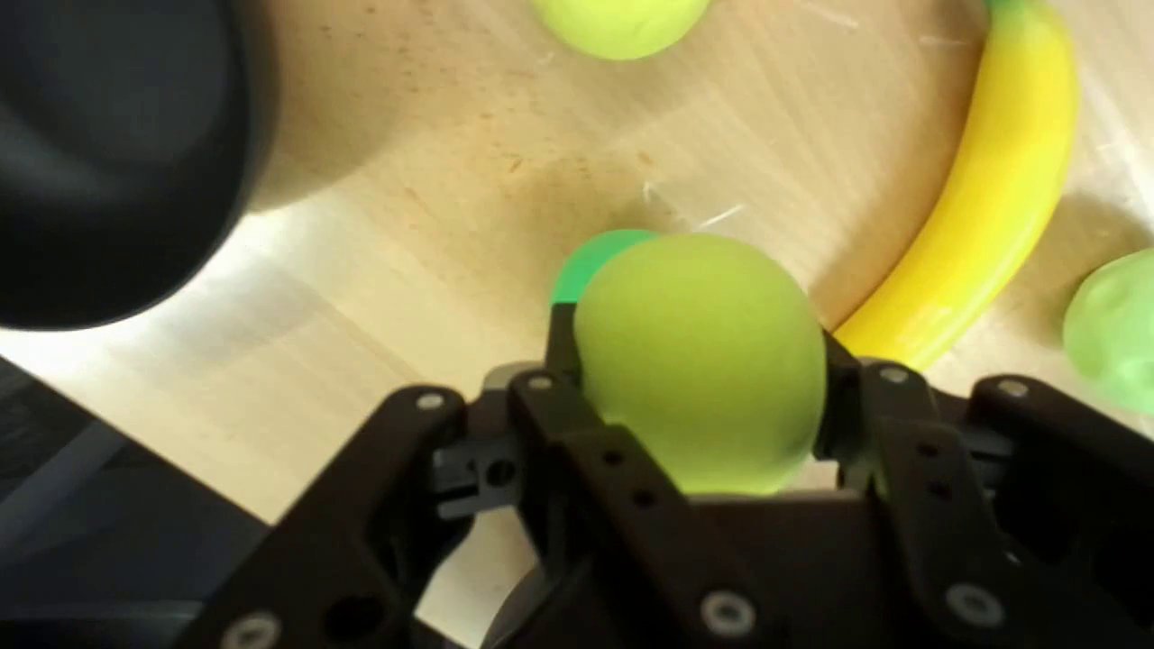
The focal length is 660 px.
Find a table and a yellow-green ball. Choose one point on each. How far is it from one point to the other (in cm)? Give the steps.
Table: pixel (452, 163), depth ~ 26.3 cm
Yellow-green ball: pixel (699, 406), depth ~ 13.5 cm
Gap in the image plane ~ 11.0 cm
Depth gap = 26.3 - 13.5 = 12.8 cm
Straight-line distance = sqrt(gap in the image plane**2 + depth gap**2) = sqrt(11.0**2 + 12.8**2) = 16.9 cm
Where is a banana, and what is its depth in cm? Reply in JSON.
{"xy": [1001, 207], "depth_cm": 22.6}
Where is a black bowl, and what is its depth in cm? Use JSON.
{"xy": [109, 256], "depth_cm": 26.1}
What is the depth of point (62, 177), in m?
0.27
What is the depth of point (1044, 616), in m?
0.07
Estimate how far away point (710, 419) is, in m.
0.14
